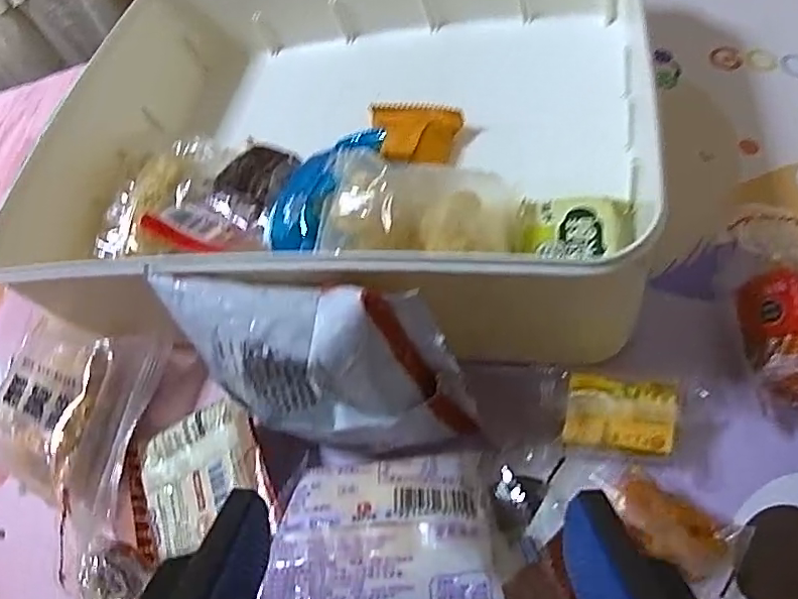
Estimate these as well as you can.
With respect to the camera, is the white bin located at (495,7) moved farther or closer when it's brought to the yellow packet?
closer
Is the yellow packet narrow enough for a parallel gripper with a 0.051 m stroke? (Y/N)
Y
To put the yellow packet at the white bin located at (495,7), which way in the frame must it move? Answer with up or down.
up
